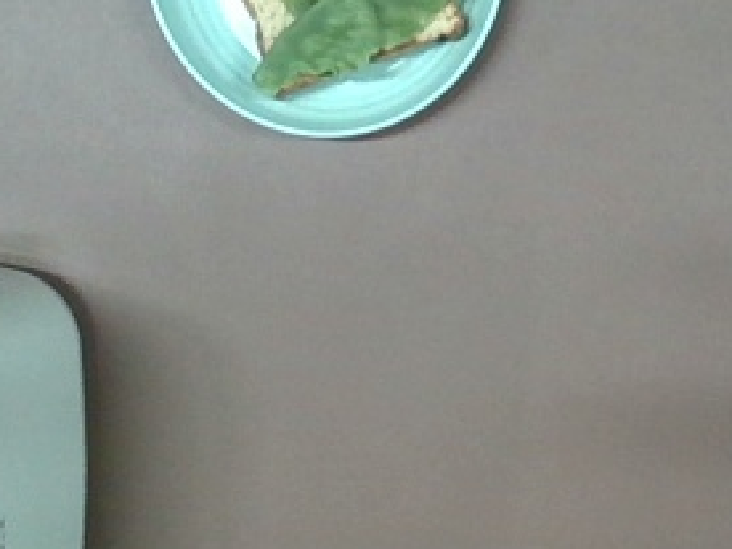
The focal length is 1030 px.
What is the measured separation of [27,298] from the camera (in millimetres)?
607

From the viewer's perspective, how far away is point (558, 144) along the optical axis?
0.592 metres

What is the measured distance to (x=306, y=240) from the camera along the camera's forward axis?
2.045 ft

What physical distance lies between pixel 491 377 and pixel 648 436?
0.102 metres

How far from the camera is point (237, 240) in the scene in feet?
2.066

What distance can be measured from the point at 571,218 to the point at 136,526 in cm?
33.5

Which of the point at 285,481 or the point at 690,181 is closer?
the point at 690,181

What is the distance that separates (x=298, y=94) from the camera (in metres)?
0.602

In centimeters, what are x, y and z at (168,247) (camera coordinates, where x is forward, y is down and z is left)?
(63.7, -1.5, 11.6)

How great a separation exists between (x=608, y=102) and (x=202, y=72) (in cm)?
22.9

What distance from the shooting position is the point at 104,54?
24.62 inches

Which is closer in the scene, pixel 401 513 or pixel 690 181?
pixel 690 181

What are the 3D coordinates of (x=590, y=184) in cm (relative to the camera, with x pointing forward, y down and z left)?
(59.2, -5.2, -13.1)

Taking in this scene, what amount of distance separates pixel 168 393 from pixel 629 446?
0.286 meters

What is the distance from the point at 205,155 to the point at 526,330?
21.6cm

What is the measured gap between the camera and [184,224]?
633mm

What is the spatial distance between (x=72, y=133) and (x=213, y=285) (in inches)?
4.72

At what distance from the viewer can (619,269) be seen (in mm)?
596

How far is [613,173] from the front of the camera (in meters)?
0.589

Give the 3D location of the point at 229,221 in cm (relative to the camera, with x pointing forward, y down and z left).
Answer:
(62.9, -3.1, 7.9)
